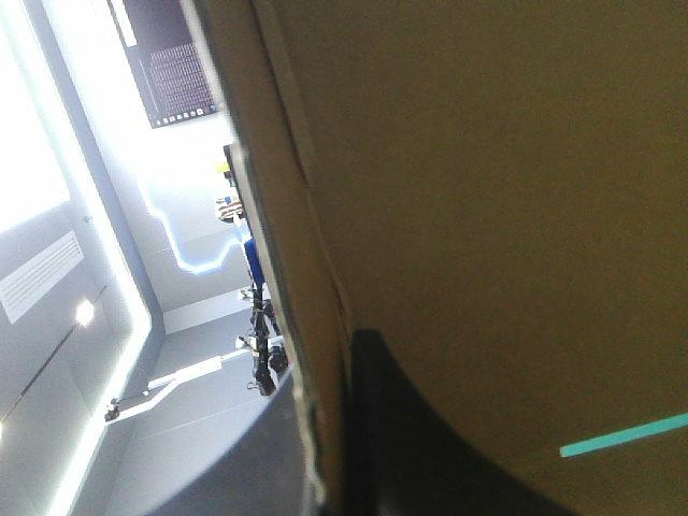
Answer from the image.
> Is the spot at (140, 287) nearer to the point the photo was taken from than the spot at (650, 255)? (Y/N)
N
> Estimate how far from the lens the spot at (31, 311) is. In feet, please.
About 9.9 ft
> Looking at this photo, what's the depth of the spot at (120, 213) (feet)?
About 12.9 ft
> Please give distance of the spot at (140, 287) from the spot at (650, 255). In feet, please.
About 14.0 ft
